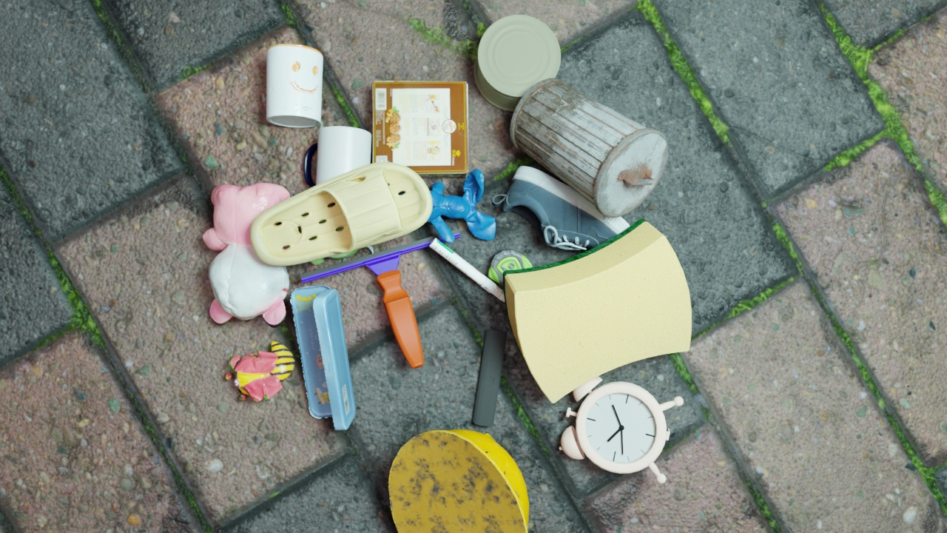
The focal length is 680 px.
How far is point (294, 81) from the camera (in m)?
0.98
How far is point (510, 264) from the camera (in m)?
1.03
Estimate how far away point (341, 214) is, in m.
0.90
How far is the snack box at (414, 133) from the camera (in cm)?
104.3
